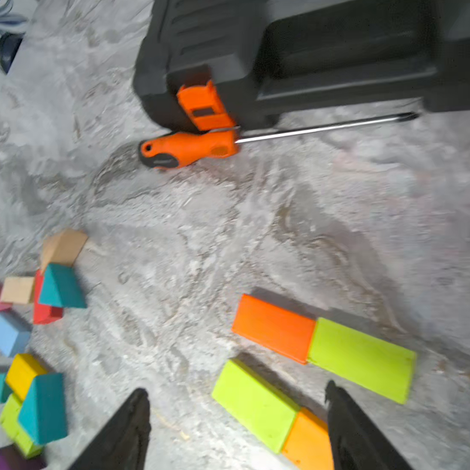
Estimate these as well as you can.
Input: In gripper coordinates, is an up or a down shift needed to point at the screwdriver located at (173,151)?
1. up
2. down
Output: 1
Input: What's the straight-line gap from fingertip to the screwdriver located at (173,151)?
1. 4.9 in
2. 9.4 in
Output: 2
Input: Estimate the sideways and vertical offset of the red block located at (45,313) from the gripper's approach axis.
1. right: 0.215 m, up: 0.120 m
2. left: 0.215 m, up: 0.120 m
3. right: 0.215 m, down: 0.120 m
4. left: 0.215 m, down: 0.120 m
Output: 4
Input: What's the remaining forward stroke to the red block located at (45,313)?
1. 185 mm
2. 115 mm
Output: 1
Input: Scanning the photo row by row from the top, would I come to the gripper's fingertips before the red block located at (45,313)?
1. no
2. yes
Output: 1
